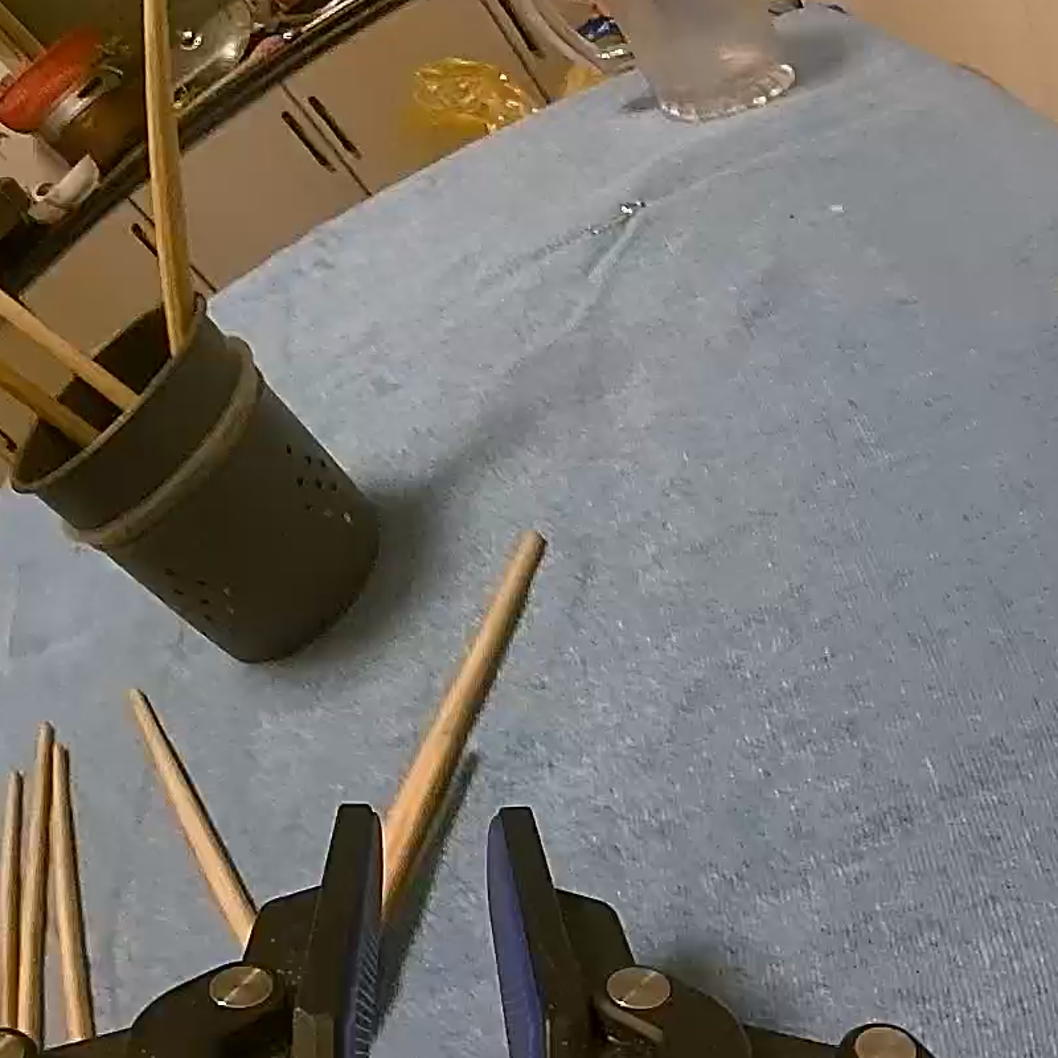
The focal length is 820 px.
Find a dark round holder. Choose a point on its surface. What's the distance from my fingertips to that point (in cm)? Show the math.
Where the fingertips would meet: at (432, 843), depth: about 12.9 cm
Dark round holder: at (201, 484), depth: about 21.8 cm
Ahead = object depth - fingertip depth = 21.8 - 12.9 = 8.9 cm
Right of the fingertips: about -6.3 cm
Down from the fingertips: about -7.4 cm
Total distance = sqrt(ahead^2 + right^2 + down^2) = sqrt(8.9^2 + (-6.3)^2 + (-7.4)^2) = 13.2 cm
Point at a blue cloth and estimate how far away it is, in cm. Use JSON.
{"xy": [987, 573], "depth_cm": 15.1}
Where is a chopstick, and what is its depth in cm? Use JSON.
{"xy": [106, 382], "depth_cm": 24.9}
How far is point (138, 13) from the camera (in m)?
1.485
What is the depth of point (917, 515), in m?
0.169
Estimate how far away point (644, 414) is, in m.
0.240
